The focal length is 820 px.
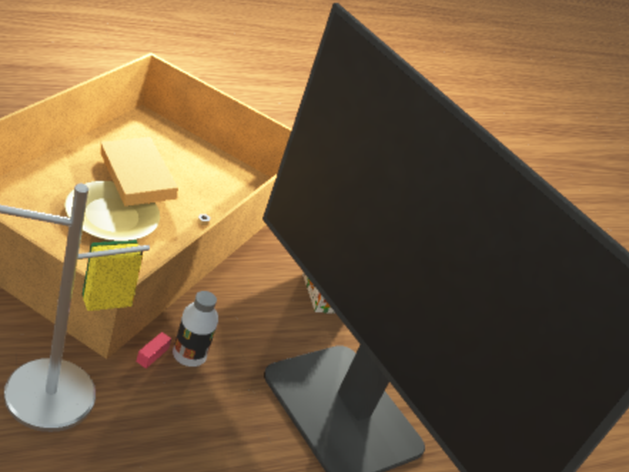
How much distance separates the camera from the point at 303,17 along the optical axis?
7.571 ft

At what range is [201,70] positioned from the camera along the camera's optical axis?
6.210 feet

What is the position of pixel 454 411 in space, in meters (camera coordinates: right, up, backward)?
(0.170, -0.214, -1.008)

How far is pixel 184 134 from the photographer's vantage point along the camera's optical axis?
5.422 ft

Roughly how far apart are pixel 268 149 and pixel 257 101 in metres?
0.29

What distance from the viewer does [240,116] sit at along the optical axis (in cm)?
159.3

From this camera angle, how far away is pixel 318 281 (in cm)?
119.6

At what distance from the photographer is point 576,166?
81.58 inches

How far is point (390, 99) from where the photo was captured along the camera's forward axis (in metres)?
1.02

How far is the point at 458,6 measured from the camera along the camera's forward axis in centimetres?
275.8

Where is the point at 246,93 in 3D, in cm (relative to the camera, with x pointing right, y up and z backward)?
(-15.7, 32.7, -186.9)

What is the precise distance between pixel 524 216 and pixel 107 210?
2.519 ft

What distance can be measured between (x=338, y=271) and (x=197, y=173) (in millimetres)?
511

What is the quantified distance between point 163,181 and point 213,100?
262mm

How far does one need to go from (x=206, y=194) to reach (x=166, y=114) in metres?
0.26

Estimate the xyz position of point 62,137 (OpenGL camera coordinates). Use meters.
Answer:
(-0.467, 0.183, -1.488)

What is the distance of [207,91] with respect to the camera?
5.259 ft
